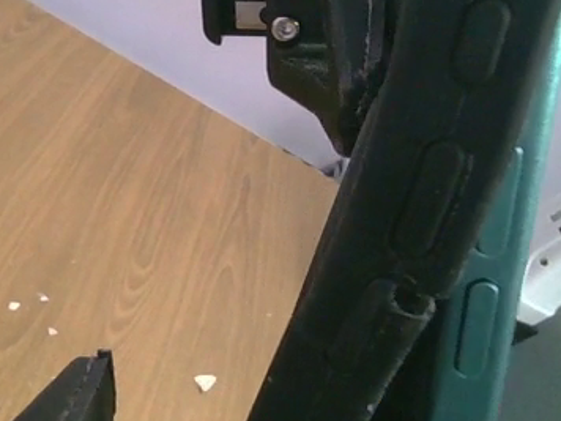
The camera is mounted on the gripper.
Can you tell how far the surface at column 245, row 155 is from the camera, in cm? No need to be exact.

Approximately 68 cm.

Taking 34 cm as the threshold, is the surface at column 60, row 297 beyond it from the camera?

Yes.

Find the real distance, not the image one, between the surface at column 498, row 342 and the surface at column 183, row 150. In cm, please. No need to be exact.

Approximately 57 cm.

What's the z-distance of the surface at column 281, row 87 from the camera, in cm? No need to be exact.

Approximately 16 cm.

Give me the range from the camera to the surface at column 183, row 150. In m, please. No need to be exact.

Approximately 0.62 m.

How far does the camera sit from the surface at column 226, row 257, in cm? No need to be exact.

Approximately 56 cm.

